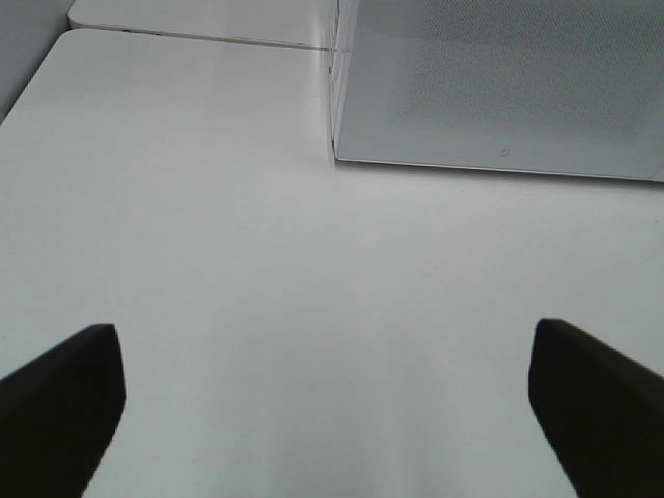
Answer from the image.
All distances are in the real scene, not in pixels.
dist the spot at (549,469) to the spot at (68,304)	36.1 centimeters.
camera range to the spot at (572,353)	10.4 centimeters.
the spot at (369,295) behind the spot at (549,469) (depth)	8.1 centimeters.
